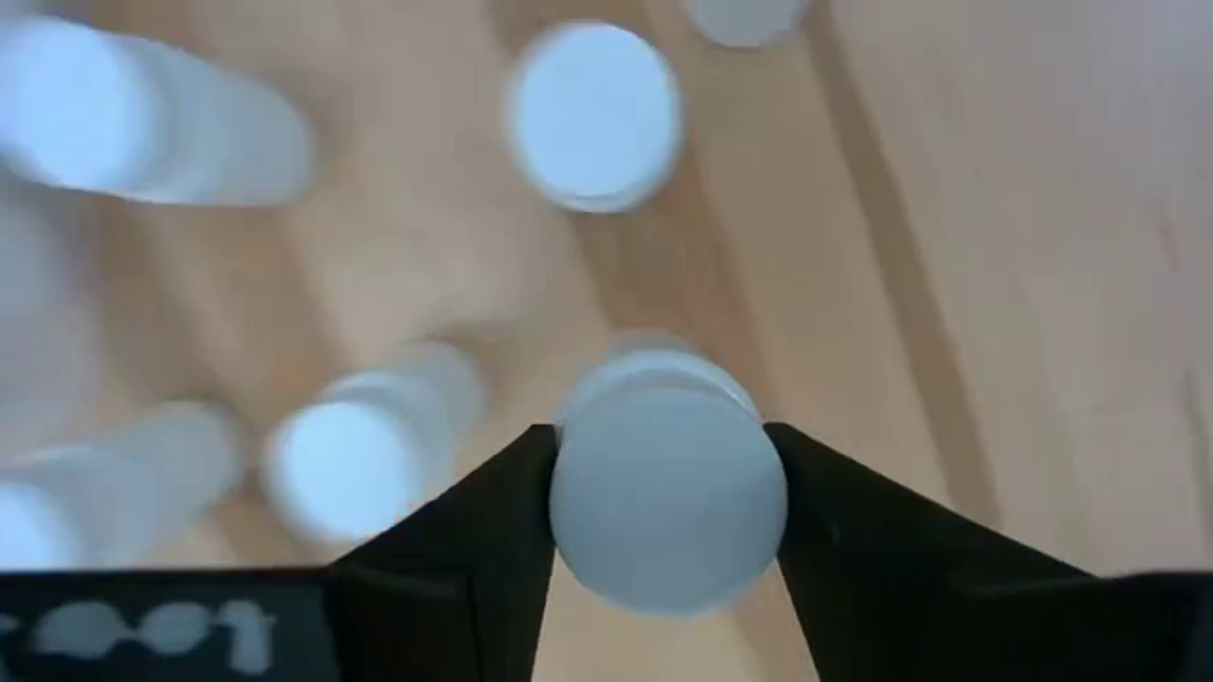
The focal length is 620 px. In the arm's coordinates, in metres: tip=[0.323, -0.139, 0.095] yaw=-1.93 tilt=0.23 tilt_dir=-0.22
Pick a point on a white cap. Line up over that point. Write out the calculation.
White cap: at (596, 107)
Where the gripper would land: (667, 454)
Offset right in the picture: about -0.015 m
Offset up in the picture: about 0.067 m
Picture right, in the arm's axes = (cos(yaw), sin(yaw)) = (cos(-1.93), sin(-1.93)) = (-0.352, -0.936)
Picture up, in the arm's axes = (-sin(yaw), cos(yaw)) = (0.936, -0.352)
Move = offset right * picture right + offset up * picture up = -0.015 * (-0.352, -0.936) + 0.067 * (0.936, -0.352) = (0.068, -0.010) m
Goal = tip + move = (0.323, -0.139) + (0.068, -0.010) = (0.391, -0.149) m
Length of the move = sqrt(0.068^2 + (-0.010)^2) = 0.069 m
Lined up already (within 0.02 m)? 0.069 >= 0.02, so no
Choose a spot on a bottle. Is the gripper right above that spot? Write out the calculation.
Bottle: at (137, 124)
Where the gripper would land: (667, 454)
Offset right in the picture: about -0.115 m
Offset up in the picture: about 0.066 m
Picture right, in the arm's axes = (cos(yaw), sin(yaw)) = (cos(-1.93), sin(-1.93)) = (-0.352, -0.936)
Picture up, in the arm's axes = (-sin(yaw), cos(yaw)) = (0.936, -0.352)
Move = offset right * picture right + offset up * picture up = -0.115 * (-0.352, -0.936) + 0.066 * (0.936, -0.352) = (0.102, 0.084) m
Goal = tip + move = (0.323, -0.139) + (0.102, 0.084) = (0.425, -0.055) m
Length of the move = sqrt(0.102^2 + 0.084^2) = 0.132 m
Lined up (within 0.02 m)? 0.132 >= 0.02, so no
